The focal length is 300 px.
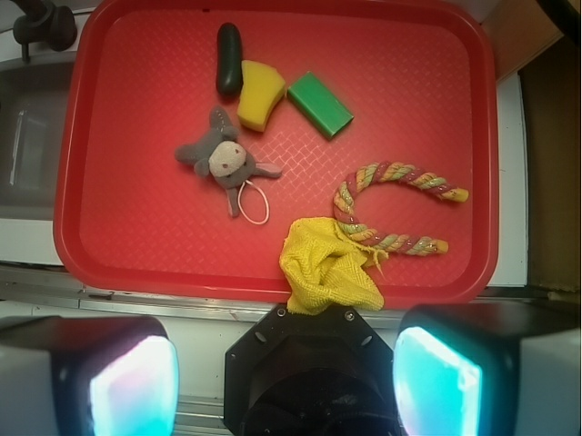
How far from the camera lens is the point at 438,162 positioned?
28.0cm

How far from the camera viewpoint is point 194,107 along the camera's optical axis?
0.288m

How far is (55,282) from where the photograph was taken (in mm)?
284

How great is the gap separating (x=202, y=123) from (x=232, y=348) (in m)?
0.211

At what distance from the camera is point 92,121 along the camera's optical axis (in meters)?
0.290

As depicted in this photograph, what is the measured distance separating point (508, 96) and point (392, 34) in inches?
5.35

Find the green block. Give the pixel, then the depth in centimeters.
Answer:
[320, 104], 27.1 centimeters

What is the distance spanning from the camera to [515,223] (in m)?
0.280

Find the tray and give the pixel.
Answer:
[137, 227]

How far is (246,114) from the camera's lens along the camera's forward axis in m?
0.255

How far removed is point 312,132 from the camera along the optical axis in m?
0.284

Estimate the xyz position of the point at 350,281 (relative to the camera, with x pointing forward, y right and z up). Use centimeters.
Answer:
(22.4, 5.5, -4.4)

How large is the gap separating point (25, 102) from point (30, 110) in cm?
1.2

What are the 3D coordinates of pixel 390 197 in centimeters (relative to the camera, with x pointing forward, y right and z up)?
(27.8, 10.6, 2.3)

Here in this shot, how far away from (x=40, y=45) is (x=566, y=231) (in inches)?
22.10

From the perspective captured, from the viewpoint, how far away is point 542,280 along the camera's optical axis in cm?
26.4
